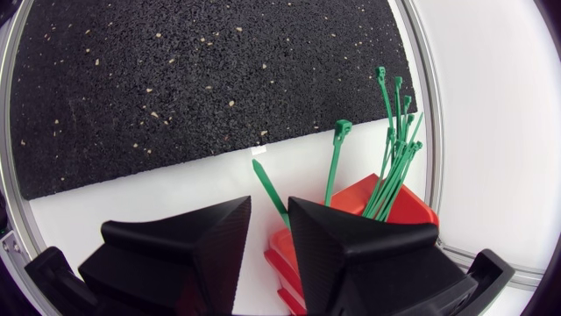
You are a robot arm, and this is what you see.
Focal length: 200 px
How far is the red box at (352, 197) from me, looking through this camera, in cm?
The depth of the red box at (352, 197) is 16.3 cm.
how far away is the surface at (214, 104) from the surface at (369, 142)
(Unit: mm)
The distance separating the surface at (369, 142) and the surface at (214, 104) is roughly 209 mm.
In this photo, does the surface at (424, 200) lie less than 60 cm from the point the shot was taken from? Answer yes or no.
yes
